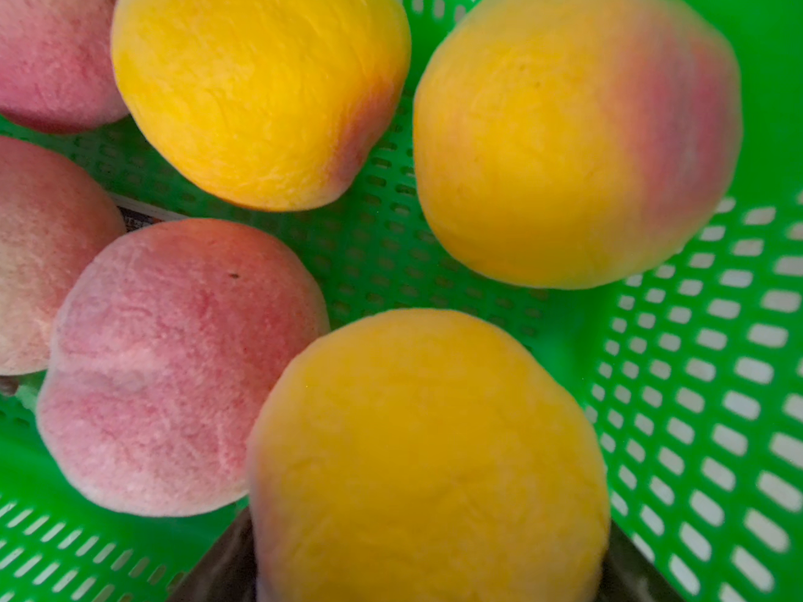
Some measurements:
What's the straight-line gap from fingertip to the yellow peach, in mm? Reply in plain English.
36 millimetres from the fingertips.
